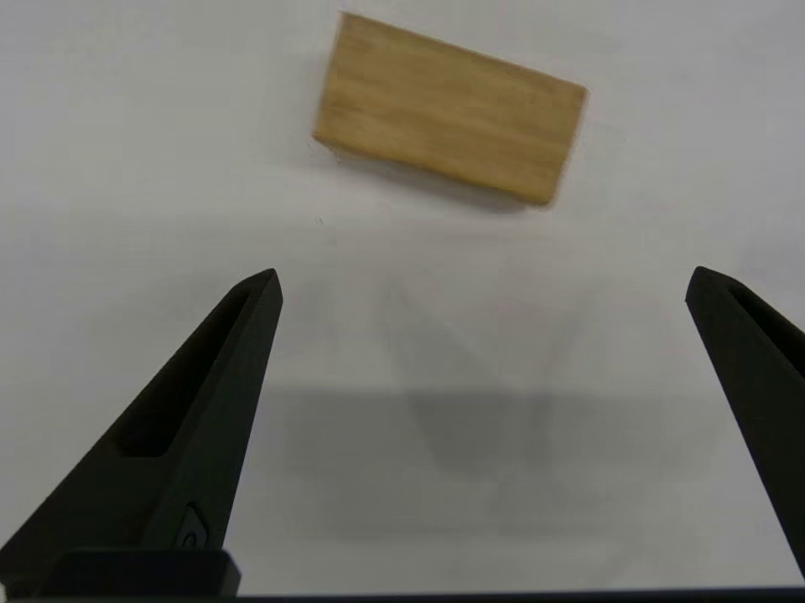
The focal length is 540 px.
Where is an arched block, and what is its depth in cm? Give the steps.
Location: (449, 110)
Opposite edges: (326, 76), (571, 146)
Span in pixels = √((571 − 326)² + (146 − 76)²) = 255 px
Real span ≈ 5.9 cm
Distance from the camera = focal length × real span / span in pixels = 540 × 5.9 / 255 = 12.5 cm
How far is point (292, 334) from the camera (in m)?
0.164
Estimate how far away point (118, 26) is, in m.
0.147
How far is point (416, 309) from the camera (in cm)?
16.4
